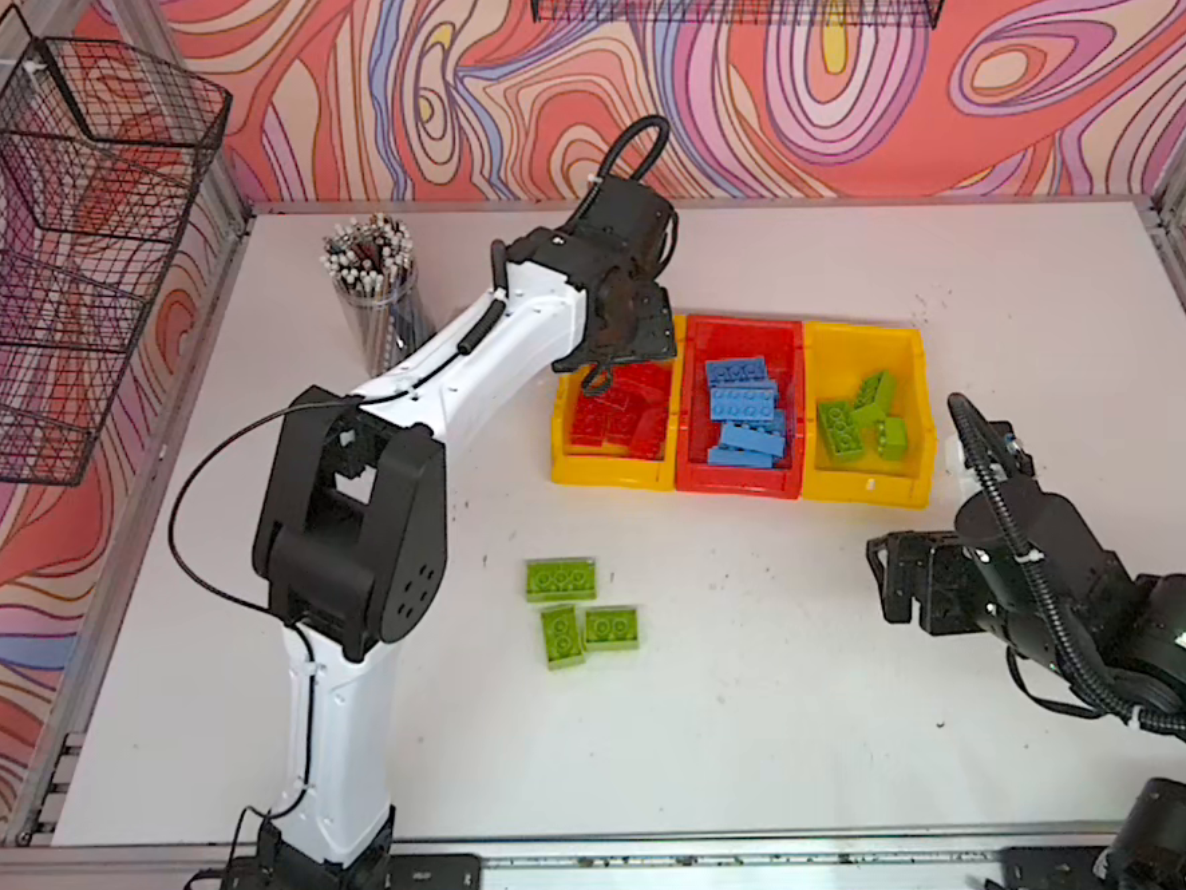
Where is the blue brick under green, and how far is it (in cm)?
(756, 410), 99.8 cm
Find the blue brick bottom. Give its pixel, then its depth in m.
(748, 442), 0.975 m
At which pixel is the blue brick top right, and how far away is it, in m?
(742, 374), 1.050 m
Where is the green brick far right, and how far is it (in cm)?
(842, 422), 101.3 cm
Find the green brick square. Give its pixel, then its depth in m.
(603, 627), 0.873 m
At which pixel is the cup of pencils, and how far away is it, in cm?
(372, 264), 93.9 cm
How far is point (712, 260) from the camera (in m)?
1.263
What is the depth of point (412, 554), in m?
0.537
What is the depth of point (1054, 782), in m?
0.820
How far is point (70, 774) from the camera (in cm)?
81.7
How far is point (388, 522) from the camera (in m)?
0.522
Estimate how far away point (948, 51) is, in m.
1.138
